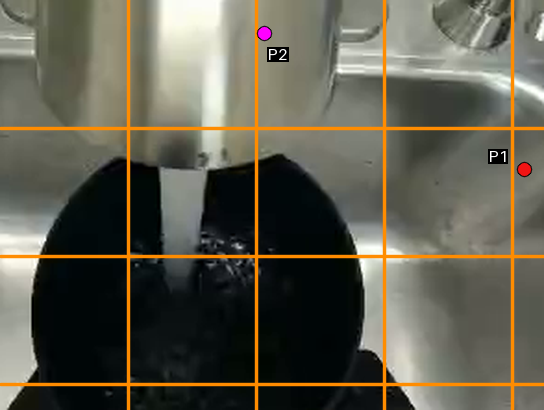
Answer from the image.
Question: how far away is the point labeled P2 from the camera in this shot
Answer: It's 2.6 inches away.

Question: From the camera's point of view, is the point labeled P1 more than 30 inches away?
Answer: no

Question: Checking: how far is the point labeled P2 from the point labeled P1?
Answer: The distance is about 13.6 inches.

